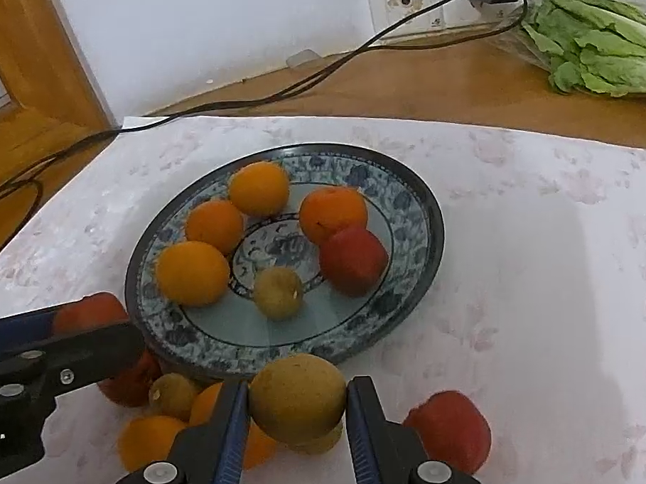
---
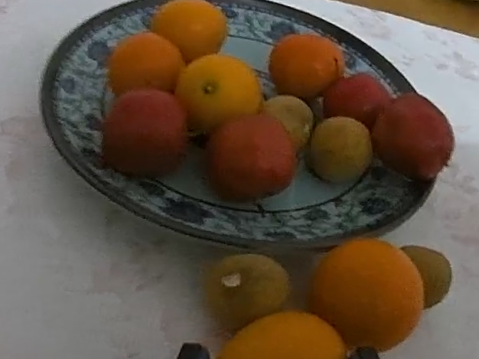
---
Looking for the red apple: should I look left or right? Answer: right
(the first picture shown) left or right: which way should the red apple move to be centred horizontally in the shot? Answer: left
